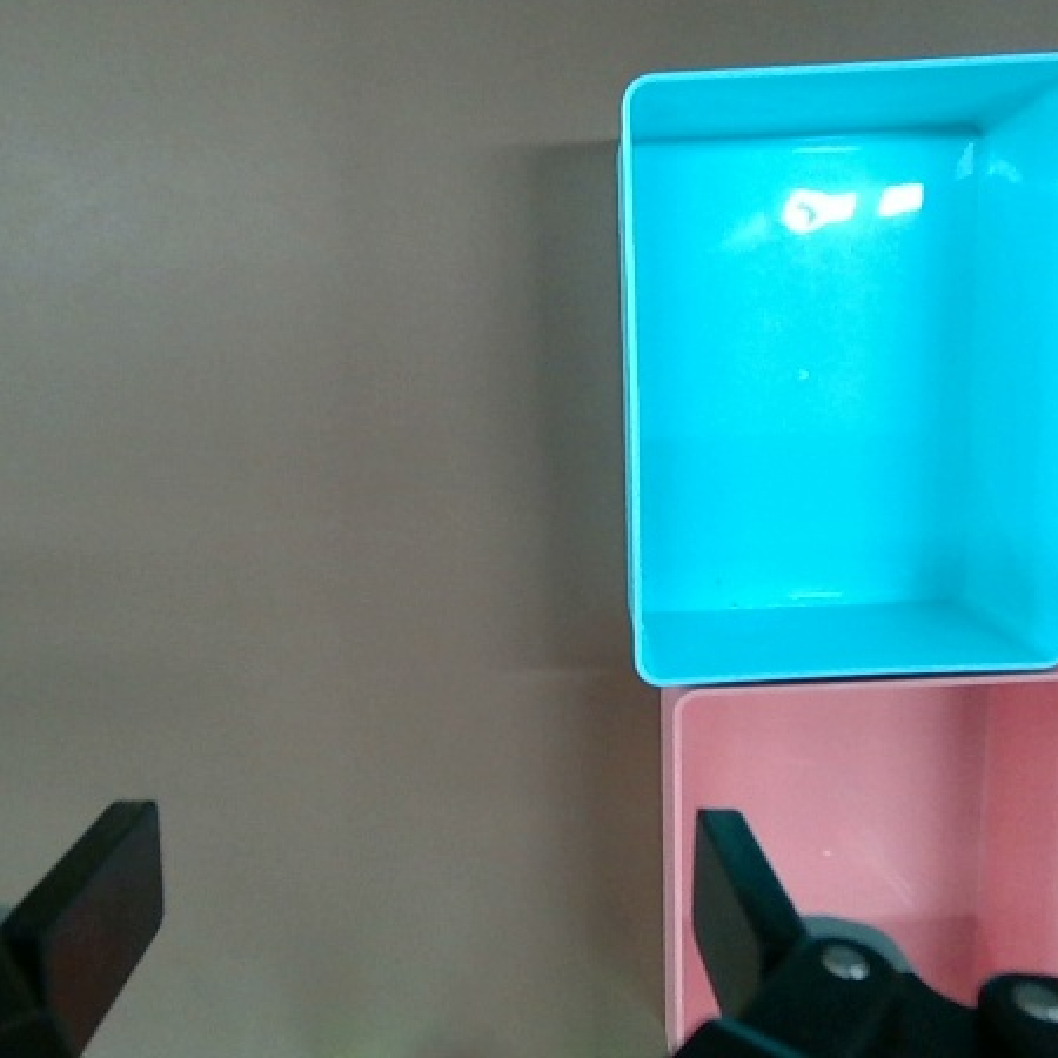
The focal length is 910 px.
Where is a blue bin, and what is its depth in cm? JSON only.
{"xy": [856, 240], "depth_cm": 55.5}
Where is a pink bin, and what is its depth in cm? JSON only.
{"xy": [920, 809], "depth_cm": 61.2}
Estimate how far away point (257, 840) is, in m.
0.63
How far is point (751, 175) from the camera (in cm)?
55.0
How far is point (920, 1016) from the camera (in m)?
0.10
